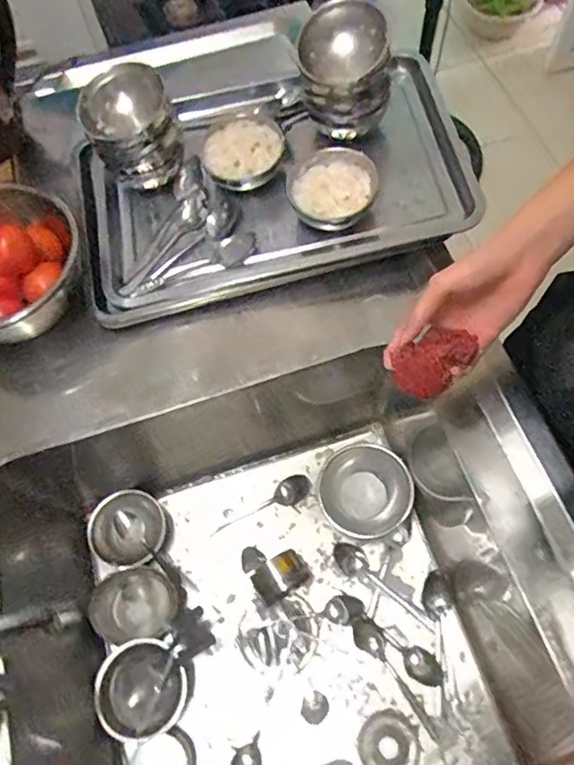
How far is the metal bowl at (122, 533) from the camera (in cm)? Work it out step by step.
Edges: (87, 528), (168, 528)
Physical size ≈ 12.0 cm
Size in pixels = 168 - 87 = 81 px
Focal length ≈ 550 px
Depth = focal length × physical size / size in pixels = 550 × 12.0 / 81 = 81.5 cm
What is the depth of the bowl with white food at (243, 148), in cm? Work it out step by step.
Edges: (202, 150), (285, 150)
Physical size ≈ 10.9 cm
Size in pixels = 285 - 202 = 83 px
Depth = focal length × physical size / size in pixels = 550 × 10.9 / 83 = 72.2 cm
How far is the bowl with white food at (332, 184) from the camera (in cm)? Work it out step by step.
Edges: (286, 189), (379, 189)
Physical size ≈ 11.5 cm
Size in pixels = 379 - 286 = 93 px
Depth = focal length × physical size / size in pixels = 550 × 11.5 / 93 = 68.0 cm
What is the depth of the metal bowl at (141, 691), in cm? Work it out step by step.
Edges: (140, 639), (140, 742)
Physical size ≈ 13.9 cm
Size in pixels = 742 - 639 = 103 px
Depth = focal length × physical size / size in pixels = 550 × 13.9 / 103 = 74.2 cm
